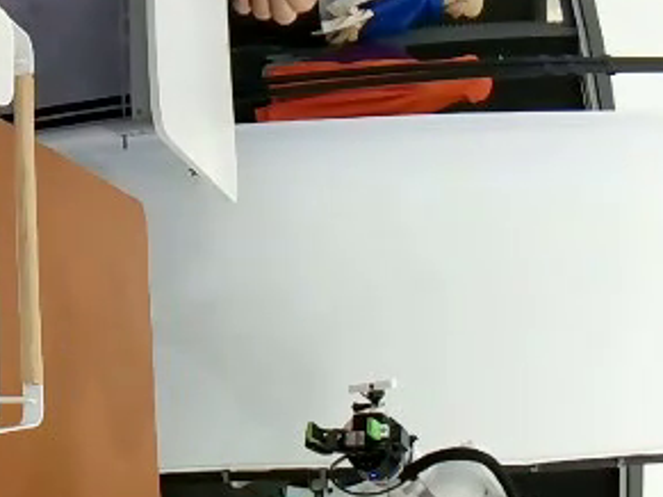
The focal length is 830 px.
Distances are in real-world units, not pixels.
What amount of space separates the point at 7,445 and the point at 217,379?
110.8 cm

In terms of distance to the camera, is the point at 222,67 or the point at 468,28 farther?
the point at 468,28

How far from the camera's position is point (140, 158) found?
1.90m

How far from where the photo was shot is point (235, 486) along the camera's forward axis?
81.93 inches

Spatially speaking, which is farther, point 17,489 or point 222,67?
point 222,67

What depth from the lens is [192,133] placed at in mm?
1435

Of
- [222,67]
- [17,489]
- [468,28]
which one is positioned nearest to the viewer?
[17,489]

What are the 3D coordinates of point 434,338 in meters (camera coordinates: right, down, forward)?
(0.233, 0.197, 1.843)

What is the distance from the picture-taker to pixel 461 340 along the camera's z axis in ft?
6.03

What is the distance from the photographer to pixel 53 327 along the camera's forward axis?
894 millimetres

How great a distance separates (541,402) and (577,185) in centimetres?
49.6

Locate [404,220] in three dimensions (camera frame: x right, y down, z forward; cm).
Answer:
(16.6, -6.6, 186.8)

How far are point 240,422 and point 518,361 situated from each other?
649 millimetres

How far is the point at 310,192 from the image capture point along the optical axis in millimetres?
1883

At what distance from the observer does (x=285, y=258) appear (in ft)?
6.14

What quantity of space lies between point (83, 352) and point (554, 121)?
1294 mm

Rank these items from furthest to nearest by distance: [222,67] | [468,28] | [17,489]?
1. [468,28]
2. [222,67]
3. [17,489]

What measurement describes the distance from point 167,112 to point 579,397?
112.1 cm

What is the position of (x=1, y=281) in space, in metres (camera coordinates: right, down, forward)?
(-0.328, 0.029, 0.780)

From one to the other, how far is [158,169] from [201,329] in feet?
1.27

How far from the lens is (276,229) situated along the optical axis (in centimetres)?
187.9

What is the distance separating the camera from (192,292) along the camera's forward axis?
6.154 feet
